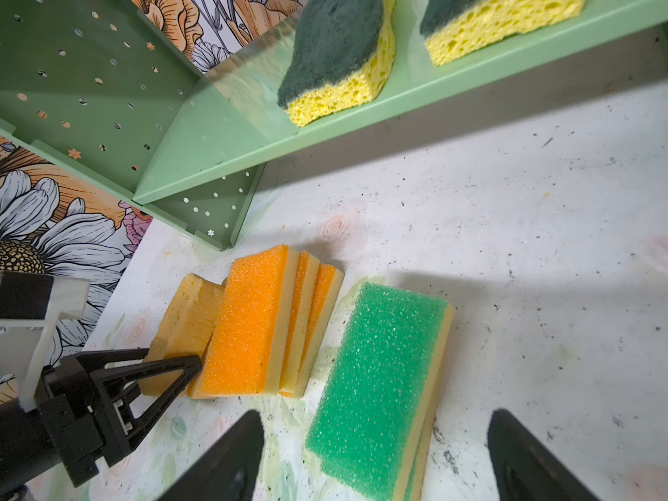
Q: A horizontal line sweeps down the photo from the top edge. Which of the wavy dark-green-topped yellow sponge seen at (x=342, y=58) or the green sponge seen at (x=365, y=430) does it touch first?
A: the wavy dark-green-topped yellow sponge
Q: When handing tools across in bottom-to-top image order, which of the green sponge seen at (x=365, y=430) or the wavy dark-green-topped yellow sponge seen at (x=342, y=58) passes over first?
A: the green sponge
